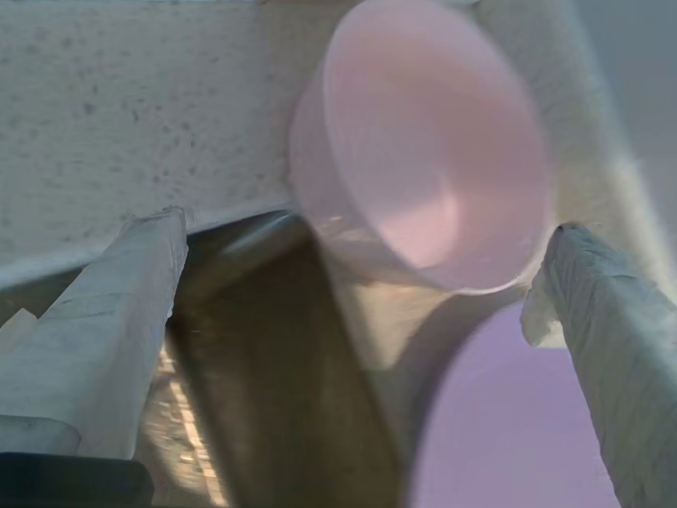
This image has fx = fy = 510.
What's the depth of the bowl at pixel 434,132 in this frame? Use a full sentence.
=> Relative to the camera, the bowl at pixel 434,132 sits at a depth of 0.257 meters.
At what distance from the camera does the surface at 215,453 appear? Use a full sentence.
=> In this image, the depth of the surface at 215,453 is roughly 0.399 meters.
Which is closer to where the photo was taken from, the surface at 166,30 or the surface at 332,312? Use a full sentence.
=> For the surface at 166,30 versus the surface at 332,312, closer to the camera is the surface at 166,30.
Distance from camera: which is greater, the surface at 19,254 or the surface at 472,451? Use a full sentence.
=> Checking the surface at 19,254 against the surface at 472,451, the farther from the camera turns out to be the surface at 472,451.
